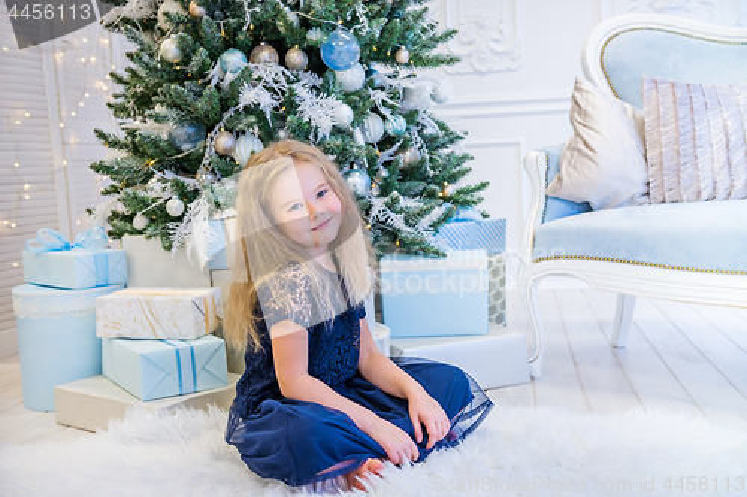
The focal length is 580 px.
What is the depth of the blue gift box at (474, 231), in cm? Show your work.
Edges: (433, 237), (505, 242)
Actual size: about 18.7 cm
Size in pixels = sqrt((505 - 433)^2 + (242 - 237)^2) = 72 px
Depth = focal length * actual size / size in pixels = 580 * 18.7 / 72 = 150.6 cm
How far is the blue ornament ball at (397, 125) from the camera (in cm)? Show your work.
Edges: (384, 125), (406, 125)
Actual size: about 5.3 cm
Size in pixels = 406 - 384 = 22 px
Depth = focal length * actual size / size in pixels = 580 * 5.3 / 22 = 139.7 cm
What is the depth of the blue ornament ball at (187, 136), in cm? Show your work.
Edges: (168, 136), (205, 136)
Actual size: about 8.6 cm
Size in pixels = 205 - 168 = 37 px
Depth = focal length * actual size / size in pixels = 580 * 8.6 / 37 = 134.8 cm
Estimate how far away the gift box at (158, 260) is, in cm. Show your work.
Edges: (128, 275), (208, 277)
Actual size: about 19.1 cm
Size in pixels = sqrt((208 - 128)^2 + (277 - 275)^2) = 80 px
Depth = focal length * actual size / size in pixels = 580 * 19.1 / 80 = 138.5 cm
